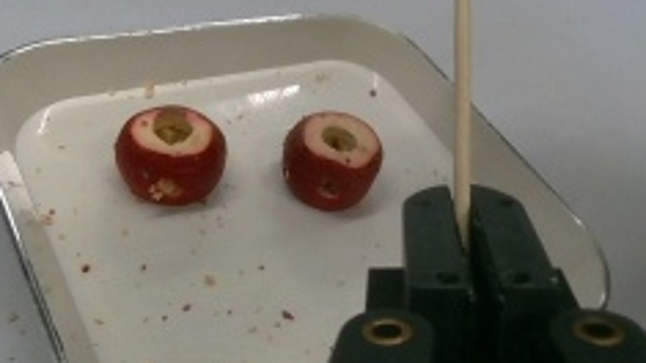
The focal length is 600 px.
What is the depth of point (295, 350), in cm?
15.2
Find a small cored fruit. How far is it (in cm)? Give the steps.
Pixel: (171, 141)
Edge pixels: (116, 155), (224, 155)
Apparent size = 224 - 116 = 108 px
Physical size ≈ 2.8 cm
Depth = focal length * physical size / apparent size = 600 * 2.8 / 108 = 15.6 cm
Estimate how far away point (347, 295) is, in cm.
16.8
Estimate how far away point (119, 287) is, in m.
0.148
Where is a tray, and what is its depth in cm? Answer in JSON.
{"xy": [199, 298], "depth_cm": 15.3}
